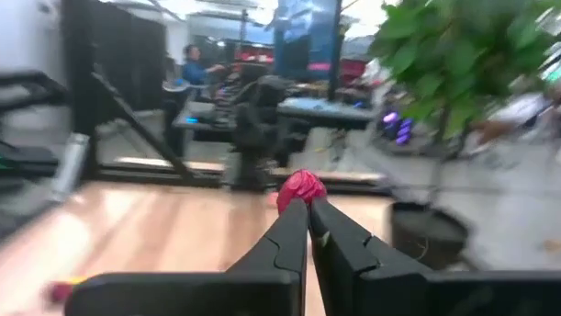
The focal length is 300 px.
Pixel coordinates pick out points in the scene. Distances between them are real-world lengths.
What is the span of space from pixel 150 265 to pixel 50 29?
12.847 ft

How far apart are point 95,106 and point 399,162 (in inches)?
163.42

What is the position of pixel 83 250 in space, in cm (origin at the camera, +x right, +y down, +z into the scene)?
(-29.4, 13.7, 43.8)

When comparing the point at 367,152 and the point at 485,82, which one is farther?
the point at 367,152

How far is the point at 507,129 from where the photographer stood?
4137 millimetres

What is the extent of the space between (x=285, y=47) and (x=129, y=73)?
9.462 feet

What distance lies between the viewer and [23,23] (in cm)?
301.1

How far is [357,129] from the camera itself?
1.214 metres

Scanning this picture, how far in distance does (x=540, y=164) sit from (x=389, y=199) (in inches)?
220.30

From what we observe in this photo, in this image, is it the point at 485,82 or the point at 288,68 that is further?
the point at 288,68

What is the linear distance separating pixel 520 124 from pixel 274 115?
4899 millimetres

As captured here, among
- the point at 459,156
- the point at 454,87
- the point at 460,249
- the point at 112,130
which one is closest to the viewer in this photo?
the point at 454,87

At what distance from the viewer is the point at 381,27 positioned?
13.95 inches

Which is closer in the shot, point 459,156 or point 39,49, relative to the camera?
point 39,49

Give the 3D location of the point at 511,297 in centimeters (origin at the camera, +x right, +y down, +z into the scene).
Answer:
(2.7, 1.6, 3.5)

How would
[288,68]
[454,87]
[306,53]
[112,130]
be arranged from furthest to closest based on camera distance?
[288,68], [306,53], [112,130], [454,87]

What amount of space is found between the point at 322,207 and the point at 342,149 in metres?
1.532

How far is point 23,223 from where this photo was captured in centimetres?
48.1

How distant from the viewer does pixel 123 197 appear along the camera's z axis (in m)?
0.607

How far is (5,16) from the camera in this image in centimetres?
290.6

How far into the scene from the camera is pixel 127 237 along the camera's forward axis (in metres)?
0.480

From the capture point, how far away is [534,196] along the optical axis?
11.408ft

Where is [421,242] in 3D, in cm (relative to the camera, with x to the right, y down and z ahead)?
(19.4, 11.7, 40.8)
